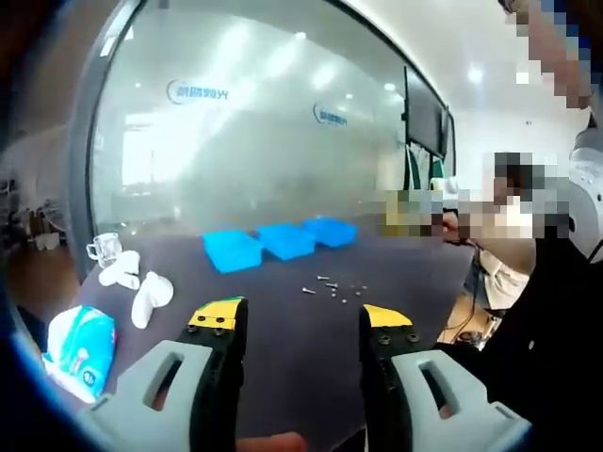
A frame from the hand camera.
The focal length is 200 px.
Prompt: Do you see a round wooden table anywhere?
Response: nope

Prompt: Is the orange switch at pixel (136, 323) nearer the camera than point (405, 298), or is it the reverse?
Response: orange switch not visible

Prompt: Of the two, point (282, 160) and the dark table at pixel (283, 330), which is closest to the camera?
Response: the dark table at pixel (283, 330)

